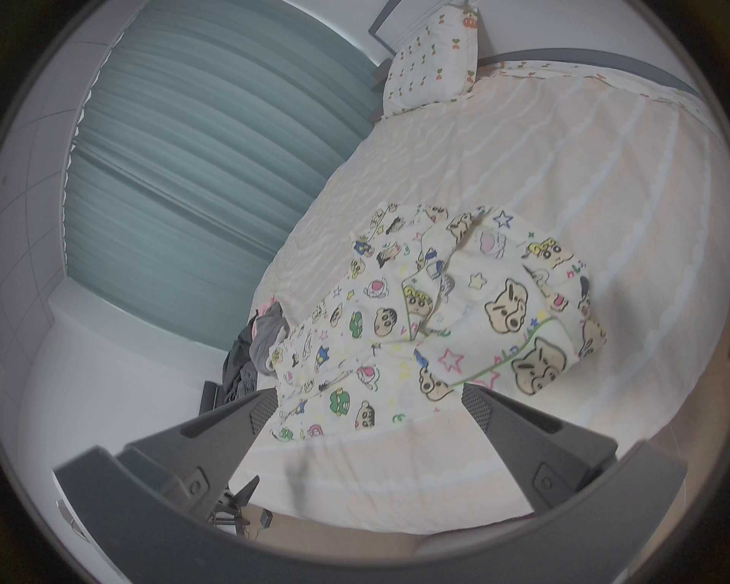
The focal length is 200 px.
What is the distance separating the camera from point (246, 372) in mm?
720

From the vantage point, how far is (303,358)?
426 mm

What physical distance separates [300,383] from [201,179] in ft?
5.474

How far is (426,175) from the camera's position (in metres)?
0.380

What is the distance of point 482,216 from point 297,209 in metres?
1.545

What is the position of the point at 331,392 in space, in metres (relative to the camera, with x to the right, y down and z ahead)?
(-0.057, 0.172, 0.316)

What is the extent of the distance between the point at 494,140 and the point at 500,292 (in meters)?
0.319

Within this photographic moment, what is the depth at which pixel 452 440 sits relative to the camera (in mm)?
163

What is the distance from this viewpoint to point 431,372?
0.630 feet

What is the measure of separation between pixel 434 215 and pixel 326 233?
1.629 ft

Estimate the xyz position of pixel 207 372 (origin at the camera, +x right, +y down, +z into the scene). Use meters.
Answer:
(-1.907, 0.967, 1.896)

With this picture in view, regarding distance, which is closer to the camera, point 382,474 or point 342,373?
point 382,474

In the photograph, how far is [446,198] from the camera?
0.310 m

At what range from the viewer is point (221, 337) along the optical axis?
2.022m

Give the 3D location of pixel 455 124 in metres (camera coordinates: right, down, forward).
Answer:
(0.228, -0.420, 0.370)

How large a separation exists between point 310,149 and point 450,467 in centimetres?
171.1

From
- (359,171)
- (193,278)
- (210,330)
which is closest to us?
(359,171)

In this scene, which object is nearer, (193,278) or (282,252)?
(282,252)

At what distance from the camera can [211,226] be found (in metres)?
1.327

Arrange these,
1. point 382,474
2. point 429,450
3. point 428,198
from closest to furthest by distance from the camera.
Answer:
point 429,450 → point 382,474 → point 428,198

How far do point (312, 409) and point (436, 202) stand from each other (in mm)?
439

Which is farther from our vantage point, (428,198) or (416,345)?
(428,198)

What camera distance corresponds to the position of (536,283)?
5.60 inches
